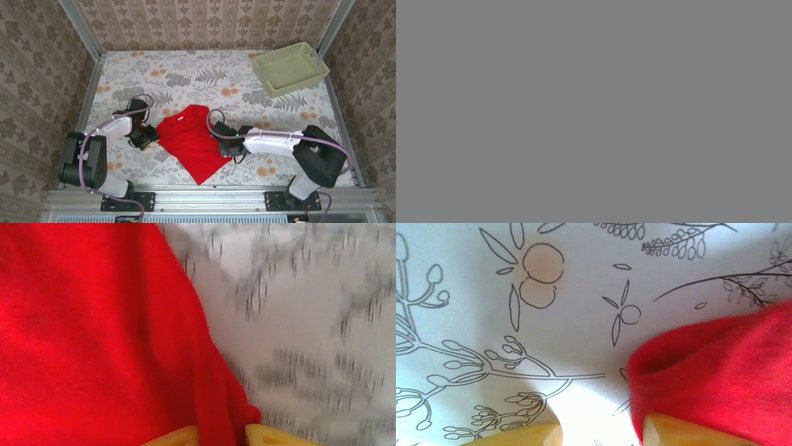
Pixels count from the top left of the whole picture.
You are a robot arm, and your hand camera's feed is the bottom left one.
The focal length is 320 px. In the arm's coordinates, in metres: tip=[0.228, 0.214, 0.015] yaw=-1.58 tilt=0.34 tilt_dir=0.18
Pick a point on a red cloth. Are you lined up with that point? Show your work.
Red cloth: pixel (58, 327)
Where the gripper would land: (224, 439)
Error right in the picture ≈ -0.047 m
Error up in the picture ≈ 0.035 m
Picture right, in the arm's axes = (cos(yaw), sin(yaw)) = (cos(-1.58), sin(-1.58)) = (-0.009, -1.000)
Picture up, in the arm's axes = (-sin(yaw), cos(yaw)) = (1.000, -0.009)
Move = error right × picture right + error up × picture up = -0.047 × (-0.009, -1.000) + 0.035 × (1.000, -0.009) = (0.035, 0.047) m
Target = tip + move = (0.228, 0.214) + (0.035, 0.047) = (0.263, 0.261) m
Distance to move = √(0.035² + 0.047²) = 0.059 m
Lined up (within 0.02 m)? 0.059 ≥ 0.02, so no
